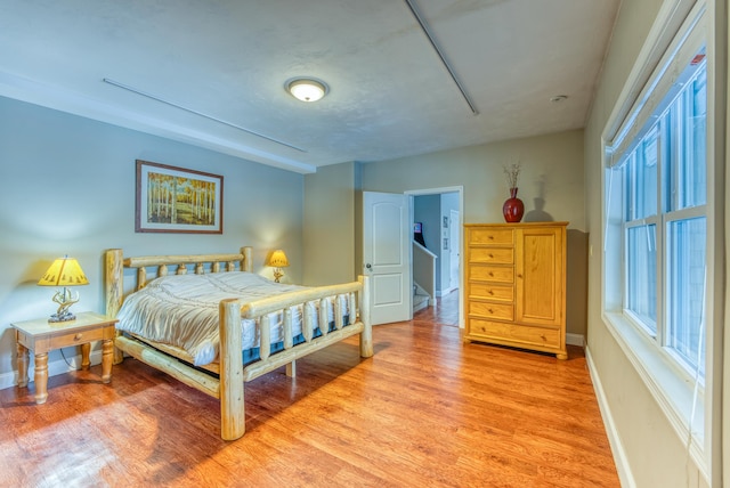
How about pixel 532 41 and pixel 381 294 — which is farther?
pixel 381 294

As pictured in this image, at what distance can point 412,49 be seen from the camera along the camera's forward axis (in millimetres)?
2094

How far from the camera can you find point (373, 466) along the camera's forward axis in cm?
171

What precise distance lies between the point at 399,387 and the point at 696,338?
194 cm

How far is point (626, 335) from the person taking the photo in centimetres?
159

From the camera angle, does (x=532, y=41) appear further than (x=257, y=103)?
No

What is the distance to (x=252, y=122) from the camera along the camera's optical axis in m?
3.34

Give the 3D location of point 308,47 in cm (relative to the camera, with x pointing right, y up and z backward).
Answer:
(-36, 127, -206)

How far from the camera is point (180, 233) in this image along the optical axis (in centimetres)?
372

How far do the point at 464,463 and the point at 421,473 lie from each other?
0.84ft

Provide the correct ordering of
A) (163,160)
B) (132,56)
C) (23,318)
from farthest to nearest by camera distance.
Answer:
(163,160) → (23,318) → (132,56)

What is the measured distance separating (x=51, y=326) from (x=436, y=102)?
12.0ft

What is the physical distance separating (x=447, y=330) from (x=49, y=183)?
447 cm

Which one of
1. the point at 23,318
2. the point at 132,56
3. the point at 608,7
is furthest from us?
the point at 23,318

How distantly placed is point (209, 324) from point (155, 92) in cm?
199

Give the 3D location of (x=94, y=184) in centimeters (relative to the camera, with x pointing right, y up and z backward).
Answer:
(-258, 57, -306)

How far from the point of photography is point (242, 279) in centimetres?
370

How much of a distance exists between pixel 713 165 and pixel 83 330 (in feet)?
12.1

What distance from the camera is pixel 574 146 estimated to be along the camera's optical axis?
358cm

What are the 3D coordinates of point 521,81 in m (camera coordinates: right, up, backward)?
(1.23, 1.27, -2.51)

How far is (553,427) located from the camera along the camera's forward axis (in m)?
2.04

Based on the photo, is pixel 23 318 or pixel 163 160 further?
pixel 163 160

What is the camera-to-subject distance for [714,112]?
72cm
